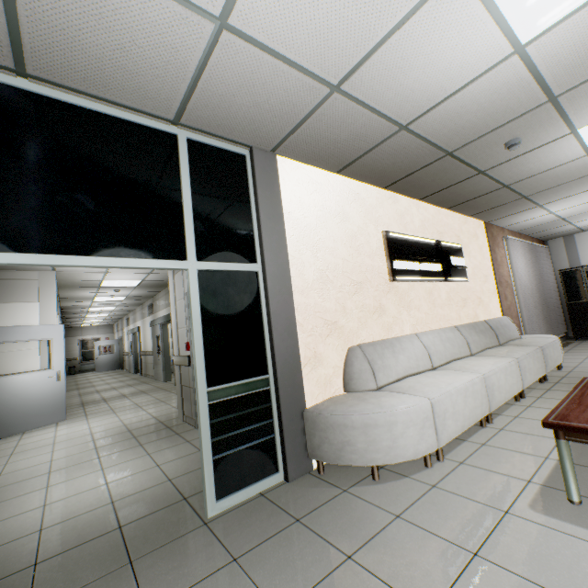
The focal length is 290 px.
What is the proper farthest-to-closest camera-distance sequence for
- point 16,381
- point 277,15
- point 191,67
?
point 16,381 → point 191,67 → point 277,15

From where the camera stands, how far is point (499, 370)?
3719 mm

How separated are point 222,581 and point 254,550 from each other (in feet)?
0.84

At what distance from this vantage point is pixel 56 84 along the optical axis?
6.93ft

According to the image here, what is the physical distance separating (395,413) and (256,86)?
2925 millimetres

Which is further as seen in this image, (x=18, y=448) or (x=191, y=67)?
(x=18, y=448)

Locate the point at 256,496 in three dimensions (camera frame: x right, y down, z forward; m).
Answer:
(-0.32, 1.73, 2.51)

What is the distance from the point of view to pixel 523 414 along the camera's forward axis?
3619 millimetres

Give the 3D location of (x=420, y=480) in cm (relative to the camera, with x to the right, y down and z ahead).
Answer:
(106, 156, 247)

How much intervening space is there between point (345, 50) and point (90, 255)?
7.71 ft

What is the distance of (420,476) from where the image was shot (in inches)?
99.3

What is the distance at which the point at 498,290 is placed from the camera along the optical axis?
6590 millimetres

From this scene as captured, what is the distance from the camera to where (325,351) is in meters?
3.24

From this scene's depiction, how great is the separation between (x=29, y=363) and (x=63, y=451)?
9.96ft

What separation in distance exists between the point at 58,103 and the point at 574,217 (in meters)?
10.1

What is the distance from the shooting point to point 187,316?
4.83 metres

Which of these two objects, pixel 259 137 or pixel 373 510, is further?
pixel 259 137

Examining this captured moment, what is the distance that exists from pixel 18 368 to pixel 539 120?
31.1 feet

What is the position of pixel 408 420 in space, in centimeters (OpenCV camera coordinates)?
(99, 109, 254)

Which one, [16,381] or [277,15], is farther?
[16,381]

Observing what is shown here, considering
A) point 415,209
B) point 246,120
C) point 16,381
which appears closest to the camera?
point 246,120

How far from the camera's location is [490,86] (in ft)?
8.56

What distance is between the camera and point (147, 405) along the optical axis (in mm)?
6863
